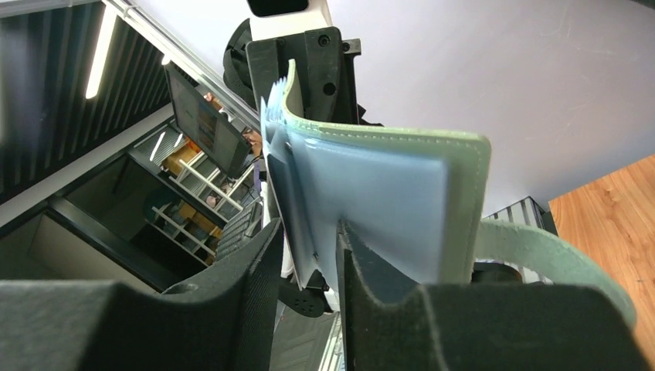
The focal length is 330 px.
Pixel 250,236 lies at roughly 0.60 metres from the camera.
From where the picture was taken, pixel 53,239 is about 3.71 metres away.
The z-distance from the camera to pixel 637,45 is 0.47 metres.
